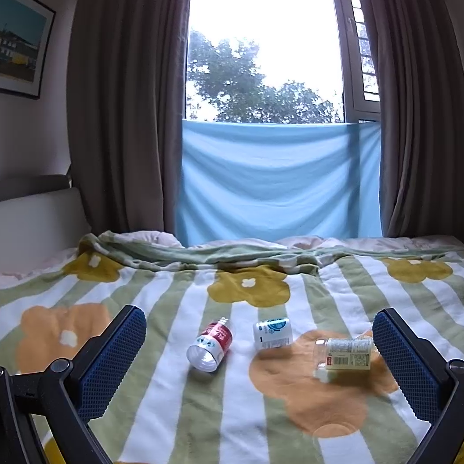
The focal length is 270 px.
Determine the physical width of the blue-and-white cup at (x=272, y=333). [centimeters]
I'd estimate 8.2 cm.

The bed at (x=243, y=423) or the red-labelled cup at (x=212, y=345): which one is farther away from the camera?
The red-labelled cup is the more distant one.

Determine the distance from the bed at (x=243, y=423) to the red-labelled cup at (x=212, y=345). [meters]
Best guess: 0.174 m.

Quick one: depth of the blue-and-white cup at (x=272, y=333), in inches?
Maybe 21.2 in.

